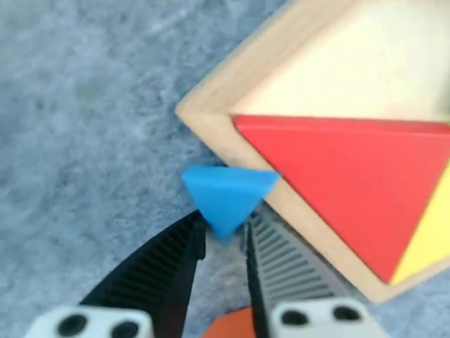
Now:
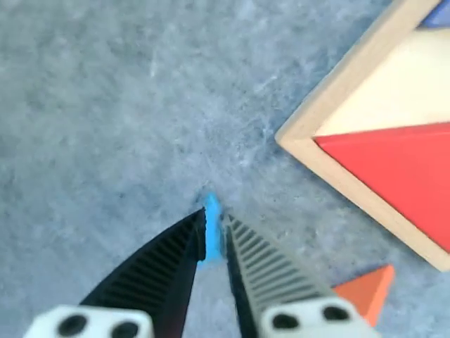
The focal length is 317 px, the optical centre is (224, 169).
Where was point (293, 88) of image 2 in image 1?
[213, 37]
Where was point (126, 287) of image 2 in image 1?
on the gripper
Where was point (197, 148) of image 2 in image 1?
[65, 104]
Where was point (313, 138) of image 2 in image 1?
[230, 115]
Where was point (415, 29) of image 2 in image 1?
out of view
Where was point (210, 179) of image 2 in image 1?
[85, 151]
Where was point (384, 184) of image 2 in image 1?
[317, 191]
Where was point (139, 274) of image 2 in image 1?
on the gripper
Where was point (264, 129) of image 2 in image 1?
[162, 92]
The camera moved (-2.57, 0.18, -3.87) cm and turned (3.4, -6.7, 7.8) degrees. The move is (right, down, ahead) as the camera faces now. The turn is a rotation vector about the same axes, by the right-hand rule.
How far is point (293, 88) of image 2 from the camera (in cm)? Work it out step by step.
Same point in image 1: (213, 37)
Lens distortion: small
Corrected for the turn = (213, 37) rotated by (-3.4, 6.7, -7.8) degrees = (234, 59)
Shift in x = 234 − 293 = -59 px
Pixels from centre = 234 − 224 = 10 px
Depth = (focal length × move right − pixels from centre × move ahead) / shift = (317 × (-2.57) − 10 × (-3.87)) / (-59) = (-814.69 − (-38.7)) / (-59) = -775.99 / (-59) = 13.2 cm
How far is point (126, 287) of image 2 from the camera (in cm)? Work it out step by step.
Same point in image 1: it moves with the camera, so can't triangulate
Depth by eye ≈ 8.6 cm
